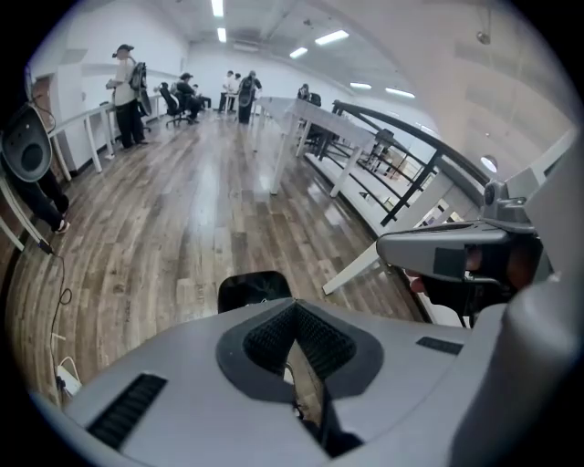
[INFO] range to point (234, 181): 116.9 cm
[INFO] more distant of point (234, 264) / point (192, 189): Point (192, 189)
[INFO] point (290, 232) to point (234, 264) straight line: 43.5 cm
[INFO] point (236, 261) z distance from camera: 70.8 cm
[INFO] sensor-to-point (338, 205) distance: 141.5 cm
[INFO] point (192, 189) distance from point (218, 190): 22.2 cm
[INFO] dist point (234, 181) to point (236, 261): 80.8 cm
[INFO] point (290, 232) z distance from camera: 96.5 cm
